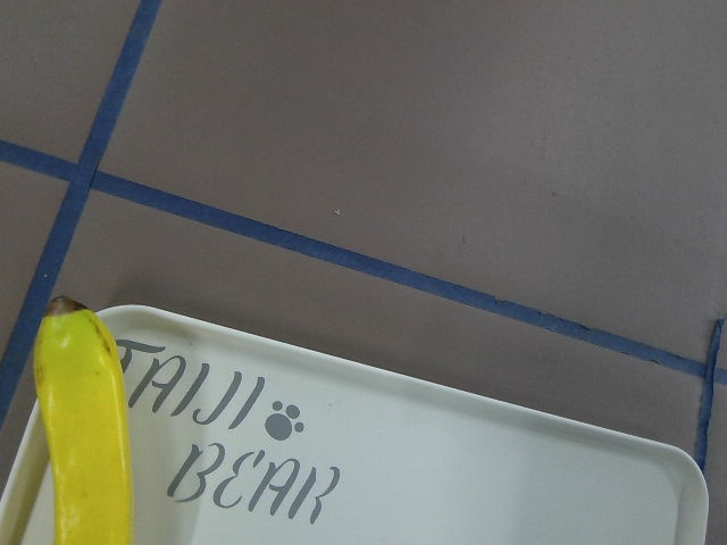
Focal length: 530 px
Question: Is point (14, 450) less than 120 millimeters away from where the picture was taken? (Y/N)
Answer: N

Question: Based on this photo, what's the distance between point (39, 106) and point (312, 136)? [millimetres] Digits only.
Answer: 137

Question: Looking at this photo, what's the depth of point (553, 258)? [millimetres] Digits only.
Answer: 331

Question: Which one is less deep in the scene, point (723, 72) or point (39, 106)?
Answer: point (39, 106)

